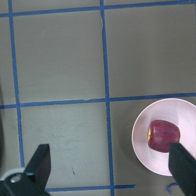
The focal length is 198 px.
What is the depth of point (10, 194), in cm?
8.9
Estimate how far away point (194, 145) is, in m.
0.517
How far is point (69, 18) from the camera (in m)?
0.514
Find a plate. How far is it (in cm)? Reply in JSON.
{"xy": [193, 119], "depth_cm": 51.2}
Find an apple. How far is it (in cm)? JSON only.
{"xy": [163, 135], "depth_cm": 44.8}
